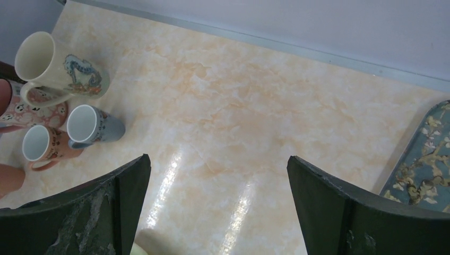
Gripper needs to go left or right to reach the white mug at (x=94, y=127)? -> Left.
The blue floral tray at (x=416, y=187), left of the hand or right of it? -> Right.
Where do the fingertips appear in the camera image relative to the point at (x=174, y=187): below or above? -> Above.
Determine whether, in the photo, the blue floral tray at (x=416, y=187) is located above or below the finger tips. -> Below.
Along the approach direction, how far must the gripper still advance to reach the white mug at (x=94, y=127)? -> About 17.7 cm.
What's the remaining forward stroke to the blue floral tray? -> About 6.5 cm.
